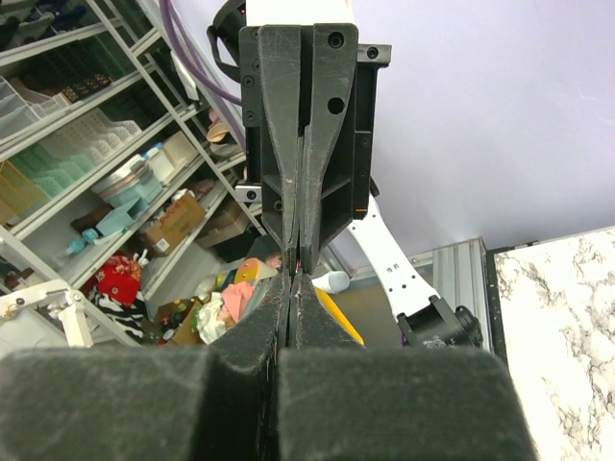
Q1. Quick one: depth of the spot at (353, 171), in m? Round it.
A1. 0.20 m

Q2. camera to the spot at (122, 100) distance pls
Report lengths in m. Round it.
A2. 2.50 m

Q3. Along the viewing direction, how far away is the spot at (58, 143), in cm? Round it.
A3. 209 cm

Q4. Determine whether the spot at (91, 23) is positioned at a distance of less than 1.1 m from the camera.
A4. no

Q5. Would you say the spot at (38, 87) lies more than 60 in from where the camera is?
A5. yes

